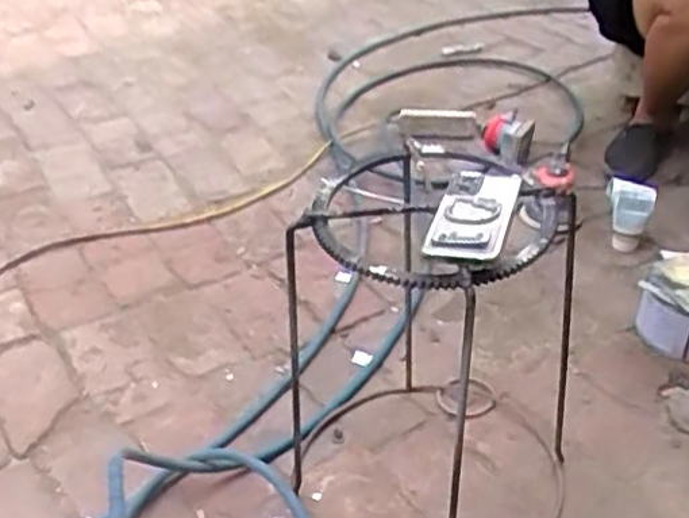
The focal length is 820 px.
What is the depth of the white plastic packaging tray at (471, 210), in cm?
80.7
